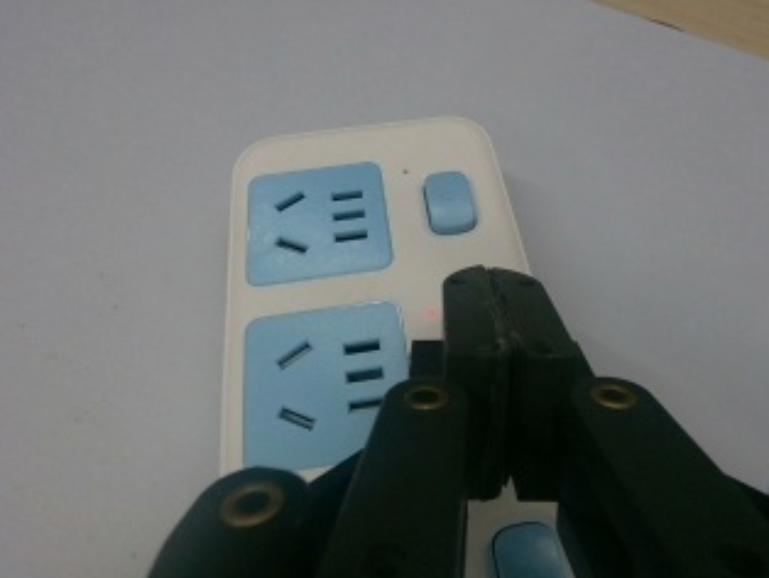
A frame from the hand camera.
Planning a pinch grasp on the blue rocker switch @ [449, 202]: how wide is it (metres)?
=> 0.012 metres
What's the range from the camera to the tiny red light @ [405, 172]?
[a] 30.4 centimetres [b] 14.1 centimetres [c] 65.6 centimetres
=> b
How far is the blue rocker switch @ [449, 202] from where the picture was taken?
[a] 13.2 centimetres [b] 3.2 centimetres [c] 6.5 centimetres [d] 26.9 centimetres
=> a
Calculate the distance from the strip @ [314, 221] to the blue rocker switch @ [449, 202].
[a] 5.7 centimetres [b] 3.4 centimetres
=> b
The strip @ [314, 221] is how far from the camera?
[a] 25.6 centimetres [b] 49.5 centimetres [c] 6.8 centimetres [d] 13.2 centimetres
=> d
